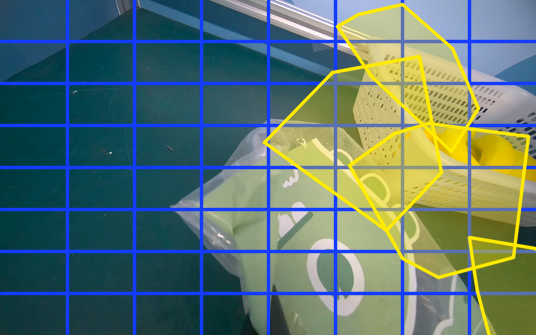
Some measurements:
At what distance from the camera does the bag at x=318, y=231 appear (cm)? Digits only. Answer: 12.8
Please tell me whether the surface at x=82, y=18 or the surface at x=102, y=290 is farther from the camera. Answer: surface at x=82, y=18
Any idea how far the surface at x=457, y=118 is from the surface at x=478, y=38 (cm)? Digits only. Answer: 13.9
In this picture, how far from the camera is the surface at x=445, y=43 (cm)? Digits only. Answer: 36.7
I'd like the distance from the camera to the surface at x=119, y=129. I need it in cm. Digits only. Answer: 22.4
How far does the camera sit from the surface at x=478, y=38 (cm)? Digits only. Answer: 35.3
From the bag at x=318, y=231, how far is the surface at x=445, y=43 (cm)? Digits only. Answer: 48.3
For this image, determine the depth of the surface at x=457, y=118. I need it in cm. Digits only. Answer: 37.2
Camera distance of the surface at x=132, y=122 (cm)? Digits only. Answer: 23.2
